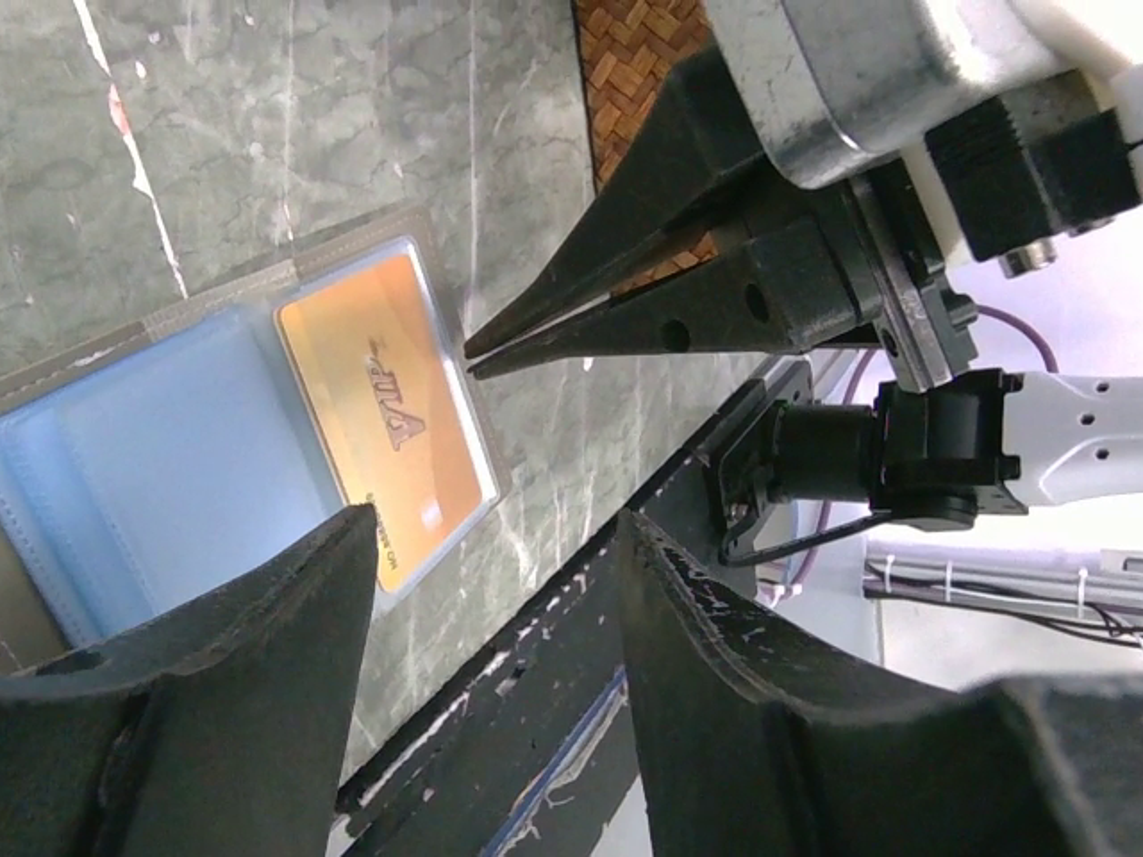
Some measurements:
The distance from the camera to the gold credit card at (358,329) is 0.211 meters.
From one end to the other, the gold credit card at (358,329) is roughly 0.086 meters.
